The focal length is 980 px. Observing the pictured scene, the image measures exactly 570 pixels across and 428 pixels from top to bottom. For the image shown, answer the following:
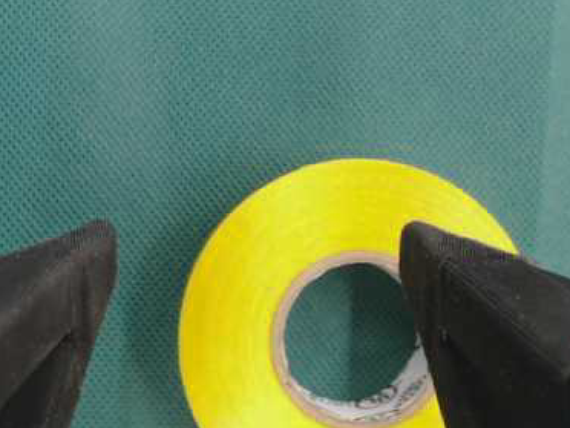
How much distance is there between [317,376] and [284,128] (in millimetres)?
57

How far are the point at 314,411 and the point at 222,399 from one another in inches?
0.80

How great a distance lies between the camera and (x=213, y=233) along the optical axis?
0.199m

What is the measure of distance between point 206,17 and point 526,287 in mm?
122

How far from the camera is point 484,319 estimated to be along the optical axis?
0.381 feet

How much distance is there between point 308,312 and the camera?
0.726 feet

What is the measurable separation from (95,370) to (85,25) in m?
0.076

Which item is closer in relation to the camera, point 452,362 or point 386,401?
point 452,362

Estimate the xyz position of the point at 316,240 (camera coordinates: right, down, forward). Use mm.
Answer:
(6, 5, 203)

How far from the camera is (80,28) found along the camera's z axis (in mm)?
212

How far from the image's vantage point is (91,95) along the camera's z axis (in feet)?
0.696

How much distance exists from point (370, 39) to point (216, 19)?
0.035 meters

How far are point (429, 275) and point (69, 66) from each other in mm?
104

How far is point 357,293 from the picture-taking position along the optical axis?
0.729 feet

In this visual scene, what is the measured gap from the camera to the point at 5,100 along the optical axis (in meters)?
0.209

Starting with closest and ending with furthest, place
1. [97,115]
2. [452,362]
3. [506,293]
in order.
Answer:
[506,293] → [452,362] → [97,115]

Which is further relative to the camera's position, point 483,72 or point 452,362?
point 483,72

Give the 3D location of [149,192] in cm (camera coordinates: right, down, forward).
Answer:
(-3.0, -0.5, 21.4)

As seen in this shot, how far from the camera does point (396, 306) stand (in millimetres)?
223

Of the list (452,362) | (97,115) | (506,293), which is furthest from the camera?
(97,115)

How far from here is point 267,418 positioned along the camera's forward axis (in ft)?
0.665

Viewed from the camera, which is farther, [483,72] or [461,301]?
[483,72]

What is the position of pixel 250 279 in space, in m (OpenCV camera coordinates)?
(-0.007, 0.014, 0.201)
